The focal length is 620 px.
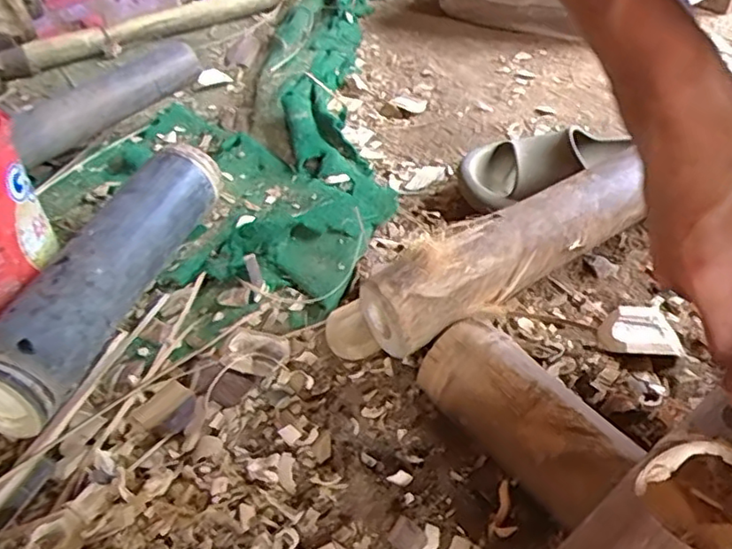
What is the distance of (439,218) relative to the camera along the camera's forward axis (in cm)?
59.6

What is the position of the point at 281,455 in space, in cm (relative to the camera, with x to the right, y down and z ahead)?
(-5.6, 11.9, 41.0)

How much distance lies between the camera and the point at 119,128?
0.742 meters

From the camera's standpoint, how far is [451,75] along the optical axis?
2.801 ft

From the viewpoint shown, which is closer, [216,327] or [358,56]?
[216,327]

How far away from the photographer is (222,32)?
1.015 meters

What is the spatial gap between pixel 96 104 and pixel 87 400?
0.340 metres

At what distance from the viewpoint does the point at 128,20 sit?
0.969 m

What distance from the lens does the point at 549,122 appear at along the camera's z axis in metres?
0.731

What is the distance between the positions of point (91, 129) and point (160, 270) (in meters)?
0.225

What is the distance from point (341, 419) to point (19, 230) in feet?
0.950

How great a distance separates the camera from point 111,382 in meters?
0.472

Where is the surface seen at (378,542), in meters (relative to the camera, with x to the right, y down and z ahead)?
(0.007, 0.160, 0.371)

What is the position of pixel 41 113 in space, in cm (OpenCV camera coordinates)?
(-31.0, -15.4, 59.8)

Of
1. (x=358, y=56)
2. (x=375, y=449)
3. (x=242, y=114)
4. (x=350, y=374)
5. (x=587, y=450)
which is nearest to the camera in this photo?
(x=587, y=450)

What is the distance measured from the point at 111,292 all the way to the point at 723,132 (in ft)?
1.362

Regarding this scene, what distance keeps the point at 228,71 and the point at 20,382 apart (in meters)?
0.606

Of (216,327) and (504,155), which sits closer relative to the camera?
(216,327)

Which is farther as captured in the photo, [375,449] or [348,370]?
[348,370]

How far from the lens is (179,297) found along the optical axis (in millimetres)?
527

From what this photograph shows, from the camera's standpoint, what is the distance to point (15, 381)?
0.406m

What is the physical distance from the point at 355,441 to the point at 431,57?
65.1 cm

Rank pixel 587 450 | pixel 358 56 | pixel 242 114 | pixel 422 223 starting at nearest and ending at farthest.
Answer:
1. pixel 587 450
2. pixel 422 223
3. pixel 242 114
4. pixel 358 56
